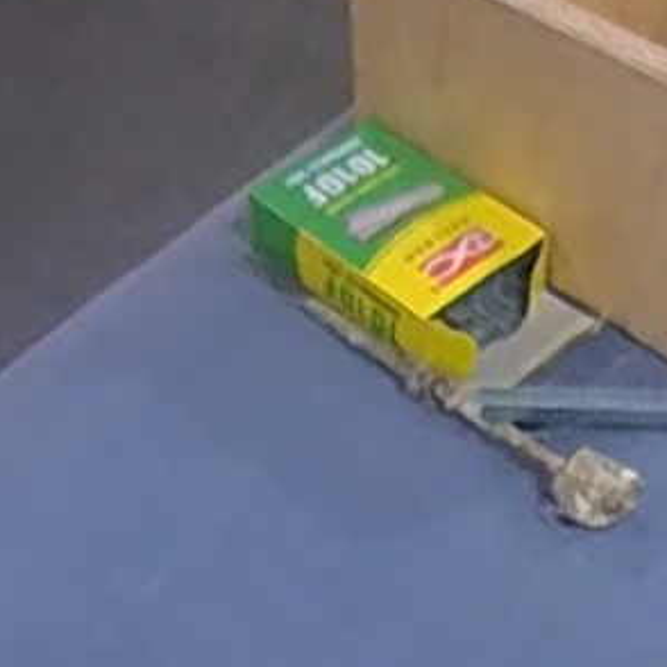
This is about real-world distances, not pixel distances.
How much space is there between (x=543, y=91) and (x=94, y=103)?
1487 millimetres

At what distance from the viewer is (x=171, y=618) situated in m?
0.527

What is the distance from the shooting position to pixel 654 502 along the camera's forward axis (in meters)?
0.554

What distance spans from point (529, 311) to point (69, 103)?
1447 millimetres

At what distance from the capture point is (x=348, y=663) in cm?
51.8

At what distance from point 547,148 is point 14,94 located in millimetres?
1416

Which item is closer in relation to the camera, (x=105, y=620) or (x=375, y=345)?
(x=105, y=620)

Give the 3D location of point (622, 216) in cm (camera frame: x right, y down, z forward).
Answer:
(11.1, -4.5, 58.0)

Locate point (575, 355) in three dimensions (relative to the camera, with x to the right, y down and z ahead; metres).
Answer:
(0.096, 0.009, 0.600)

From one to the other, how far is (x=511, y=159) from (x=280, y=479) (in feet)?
0.520

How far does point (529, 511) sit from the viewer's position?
55.3 cm

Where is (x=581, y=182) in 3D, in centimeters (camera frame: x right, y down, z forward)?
(9.6, -5.8, 58.8)

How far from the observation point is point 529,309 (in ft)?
2.024

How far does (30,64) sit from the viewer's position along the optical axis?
1.887 m

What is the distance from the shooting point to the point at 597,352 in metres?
0.603

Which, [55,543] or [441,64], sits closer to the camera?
[55,543]

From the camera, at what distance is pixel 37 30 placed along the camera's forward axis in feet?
6.087

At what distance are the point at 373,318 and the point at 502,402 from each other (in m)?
0.065

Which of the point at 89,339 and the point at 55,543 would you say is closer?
the point at 55,543

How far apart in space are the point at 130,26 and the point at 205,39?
0.137m

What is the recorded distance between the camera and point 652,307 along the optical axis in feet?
1.949
